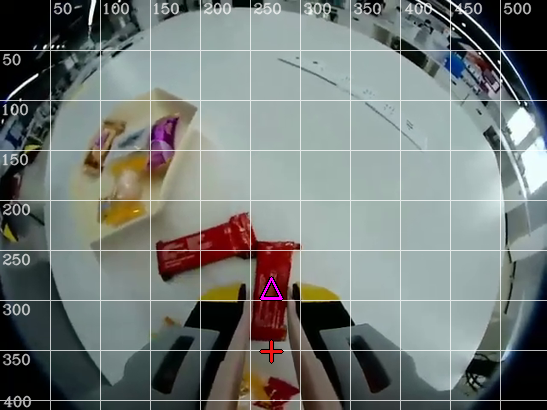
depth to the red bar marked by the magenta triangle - 130 millimeters
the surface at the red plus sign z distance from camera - 119 millimeters
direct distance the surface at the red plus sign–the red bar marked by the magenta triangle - 62 millimeters
